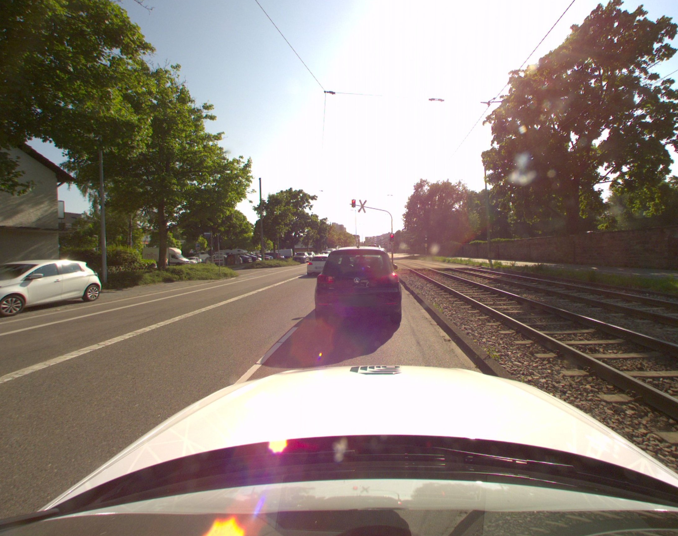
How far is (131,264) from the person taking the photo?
22.7m

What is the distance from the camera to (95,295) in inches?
500

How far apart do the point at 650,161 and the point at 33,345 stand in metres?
28.5

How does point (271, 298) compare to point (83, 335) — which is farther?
point (271, 298)

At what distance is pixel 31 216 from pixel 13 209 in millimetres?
842

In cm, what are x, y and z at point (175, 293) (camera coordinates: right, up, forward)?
(-684, -102, 1388)

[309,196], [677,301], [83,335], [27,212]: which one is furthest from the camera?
[309,196]

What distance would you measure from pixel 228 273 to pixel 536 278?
1931 cm

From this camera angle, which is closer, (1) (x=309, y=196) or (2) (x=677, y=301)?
(2) (x=677, y=301)

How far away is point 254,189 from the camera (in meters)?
24.8

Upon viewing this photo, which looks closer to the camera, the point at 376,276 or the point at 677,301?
the point at 376,276

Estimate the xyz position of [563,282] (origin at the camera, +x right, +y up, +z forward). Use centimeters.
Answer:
(948, -61, 1196)

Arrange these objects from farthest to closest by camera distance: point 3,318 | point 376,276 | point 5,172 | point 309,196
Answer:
point 309,196 → point 5,172 → point 3,318 → point 376,276

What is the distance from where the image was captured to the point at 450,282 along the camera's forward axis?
46.6ft

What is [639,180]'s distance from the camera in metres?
17.8

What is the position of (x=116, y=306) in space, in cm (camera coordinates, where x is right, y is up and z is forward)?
(-708, -119, 1074)

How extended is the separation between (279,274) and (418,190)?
180ft

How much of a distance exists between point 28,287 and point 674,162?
33.0 meters

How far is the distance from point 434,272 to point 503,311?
44.1 ft

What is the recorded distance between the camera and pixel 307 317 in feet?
23.7

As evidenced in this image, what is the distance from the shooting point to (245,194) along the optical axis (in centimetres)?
2503

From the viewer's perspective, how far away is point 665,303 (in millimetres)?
6897

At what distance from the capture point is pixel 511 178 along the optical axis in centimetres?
1975
